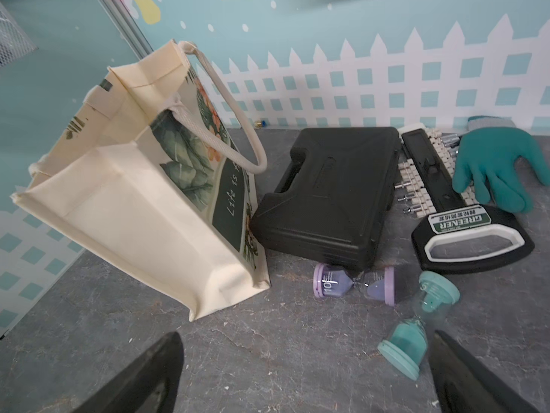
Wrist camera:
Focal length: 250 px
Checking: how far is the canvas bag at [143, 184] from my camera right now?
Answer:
It's 251 millimeters away.
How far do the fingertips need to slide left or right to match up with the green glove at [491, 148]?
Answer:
Estimate: 278 millimeters right.
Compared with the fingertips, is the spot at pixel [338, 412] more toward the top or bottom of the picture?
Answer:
The spot at pixel [338, 412] is nearer the bottom of the picture than the fingertips.
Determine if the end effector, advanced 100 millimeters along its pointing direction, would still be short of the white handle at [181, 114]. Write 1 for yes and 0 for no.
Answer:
1
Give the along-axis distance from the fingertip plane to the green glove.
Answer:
Estimated 320 millimeters.
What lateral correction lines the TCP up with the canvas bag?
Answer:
165 millimeters left, more or less.
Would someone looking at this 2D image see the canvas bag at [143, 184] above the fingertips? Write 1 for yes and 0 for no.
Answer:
1.
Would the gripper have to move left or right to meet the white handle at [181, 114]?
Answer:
From what I can see, left.
